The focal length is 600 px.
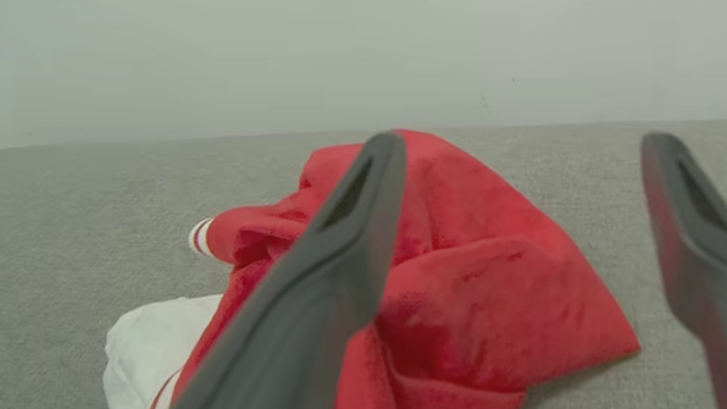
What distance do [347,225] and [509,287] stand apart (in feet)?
0.511

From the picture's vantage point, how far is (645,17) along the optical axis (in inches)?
21.87

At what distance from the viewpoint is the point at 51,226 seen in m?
0.484

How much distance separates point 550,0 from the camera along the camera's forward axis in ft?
1.910

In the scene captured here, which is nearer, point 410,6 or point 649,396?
point 649,396

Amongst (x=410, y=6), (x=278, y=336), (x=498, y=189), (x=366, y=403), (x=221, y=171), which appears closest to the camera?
(x=278, y=336)

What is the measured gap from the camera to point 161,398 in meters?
0.256

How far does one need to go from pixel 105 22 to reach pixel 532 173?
2.013 ft

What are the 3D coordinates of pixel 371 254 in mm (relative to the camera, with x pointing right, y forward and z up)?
(1, 90, -7)

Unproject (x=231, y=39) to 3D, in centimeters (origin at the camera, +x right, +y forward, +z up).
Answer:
(-15.4, 74.1, 19.6)

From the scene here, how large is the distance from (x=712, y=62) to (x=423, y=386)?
0.525 metres

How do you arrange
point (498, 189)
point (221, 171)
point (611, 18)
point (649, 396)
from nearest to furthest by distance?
point (649, 396) → point (498, 189) → point (221, 171) → point (611, 18)

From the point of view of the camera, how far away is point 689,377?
23.3 centimetres

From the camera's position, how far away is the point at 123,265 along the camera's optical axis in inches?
16.23

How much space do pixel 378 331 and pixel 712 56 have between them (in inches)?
20.78

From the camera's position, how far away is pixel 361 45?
27.03 inches

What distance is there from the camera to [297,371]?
75 mm

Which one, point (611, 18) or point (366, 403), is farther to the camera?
point (611, 18)

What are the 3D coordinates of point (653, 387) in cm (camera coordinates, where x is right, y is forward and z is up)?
(11.7, 23.5, -7.7)

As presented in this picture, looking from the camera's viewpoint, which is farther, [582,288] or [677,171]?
[582,288]

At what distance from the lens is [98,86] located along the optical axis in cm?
84.8

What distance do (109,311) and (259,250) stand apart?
0.417 ft

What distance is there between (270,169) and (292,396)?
424 mm
